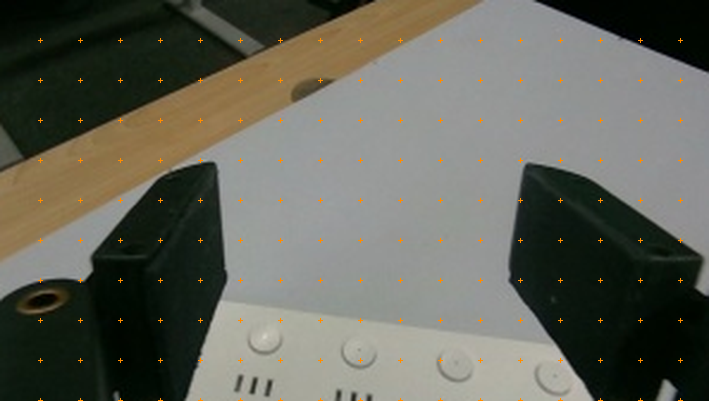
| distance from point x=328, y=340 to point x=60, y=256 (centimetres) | 16.8 |
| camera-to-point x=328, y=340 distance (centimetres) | 22.8 |
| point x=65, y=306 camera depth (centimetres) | 6.9 |
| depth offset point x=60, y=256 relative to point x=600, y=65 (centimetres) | -17.3 |
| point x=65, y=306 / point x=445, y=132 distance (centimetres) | 33.6 |
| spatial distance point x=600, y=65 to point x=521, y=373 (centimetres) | 33.3 |
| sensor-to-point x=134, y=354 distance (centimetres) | 7.6 |
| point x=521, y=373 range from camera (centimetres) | 22.3 |
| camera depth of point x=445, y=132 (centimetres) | 38.2 |
